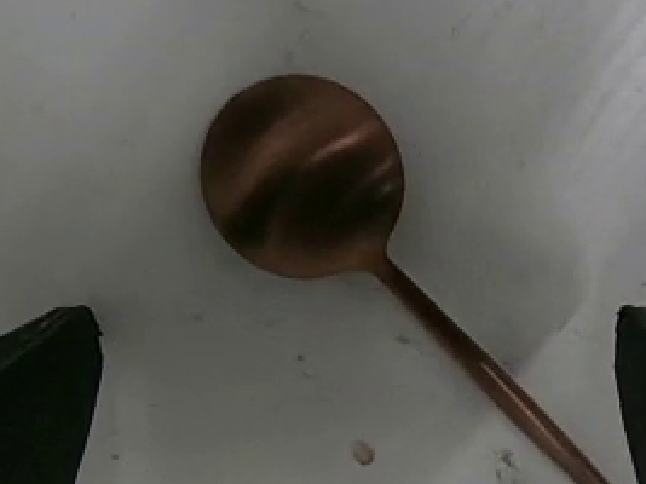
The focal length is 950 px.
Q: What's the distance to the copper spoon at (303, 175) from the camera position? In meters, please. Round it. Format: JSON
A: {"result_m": 0.14}
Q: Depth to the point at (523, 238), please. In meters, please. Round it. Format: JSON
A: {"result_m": 0.15}
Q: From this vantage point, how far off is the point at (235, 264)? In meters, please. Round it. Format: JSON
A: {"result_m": 0.15}
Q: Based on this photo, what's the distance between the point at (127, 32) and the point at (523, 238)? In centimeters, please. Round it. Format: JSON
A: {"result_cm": 7}
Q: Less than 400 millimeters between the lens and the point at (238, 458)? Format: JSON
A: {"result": true}
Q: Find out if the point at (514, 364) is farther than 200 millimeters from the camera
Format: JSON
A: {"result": false}
